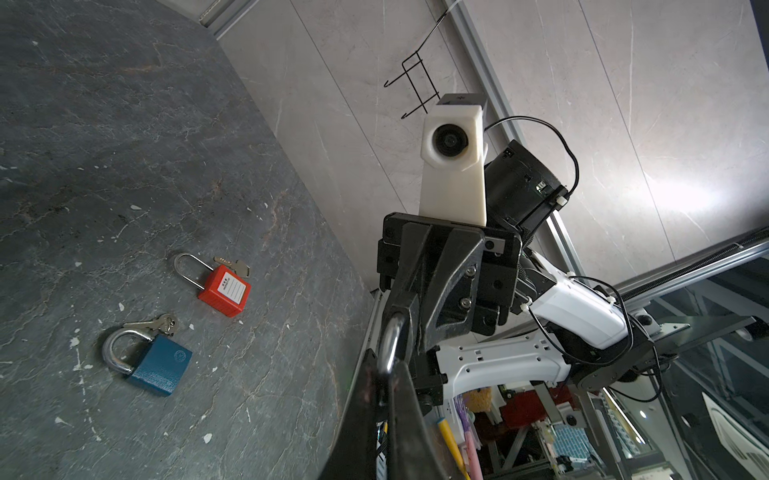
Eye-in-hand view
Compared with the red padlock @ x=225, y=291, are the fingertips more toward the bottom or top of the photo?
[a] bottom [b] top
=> a
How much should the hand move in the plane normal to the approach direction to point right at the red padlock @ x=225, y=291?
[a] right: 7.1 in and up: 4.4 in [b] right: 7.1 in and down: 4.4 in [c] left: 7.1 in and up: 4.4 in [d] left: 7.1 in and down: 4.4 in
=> d
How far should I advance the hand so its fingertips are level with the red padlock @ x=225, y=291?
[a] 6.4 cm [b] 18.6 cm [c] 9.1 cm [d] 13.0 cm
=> b
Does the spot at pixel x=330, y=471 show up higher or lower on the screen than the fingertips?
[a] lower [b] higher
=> a
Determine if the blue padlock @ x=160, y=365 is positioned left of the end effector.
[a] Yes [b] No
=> a
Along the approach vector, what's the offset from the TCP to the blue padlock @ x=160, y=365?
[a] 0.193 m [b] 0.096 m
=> b
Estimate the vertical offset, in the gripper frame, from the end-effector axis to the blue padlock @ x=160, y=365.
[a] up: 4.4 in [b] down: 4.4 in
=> b
